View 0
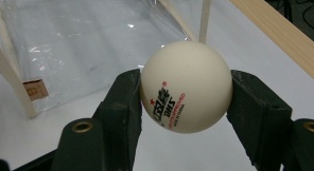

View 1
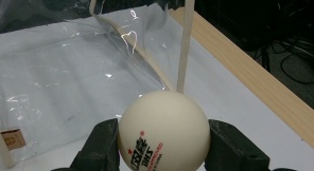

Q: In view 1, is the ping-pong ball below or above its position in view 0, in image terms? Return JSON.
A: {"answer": "below"}
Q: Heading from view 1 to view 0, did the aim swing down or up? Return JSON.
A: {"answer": "down"}
